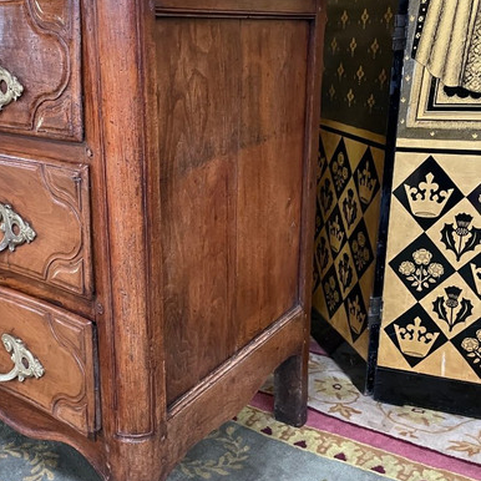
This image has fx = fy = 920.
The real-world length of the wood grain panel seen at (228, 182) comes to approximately 53.9 cm.
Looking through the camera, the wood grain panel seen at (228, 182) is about 136.3 cm away.
